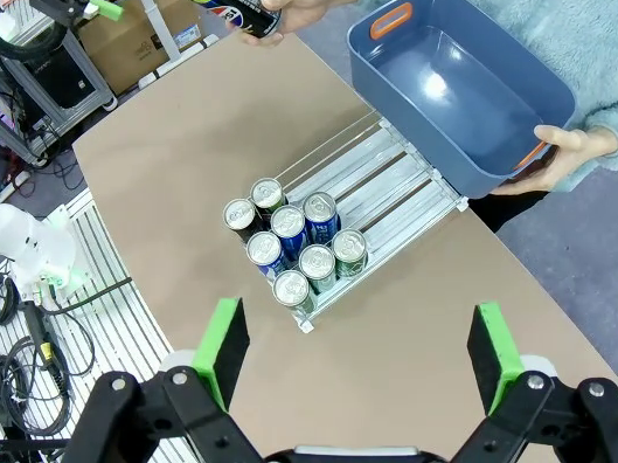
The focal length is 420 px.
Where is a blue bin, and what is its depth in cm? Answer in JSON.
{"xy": [449, 77], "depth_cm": 61.5}
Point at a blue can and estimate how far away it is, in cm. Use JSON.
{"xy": [287, 219], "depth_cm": 62.2}
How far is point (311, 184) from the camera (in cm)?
79.5
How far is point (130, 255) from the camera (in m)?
0.75
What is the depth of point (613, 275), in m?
1.63
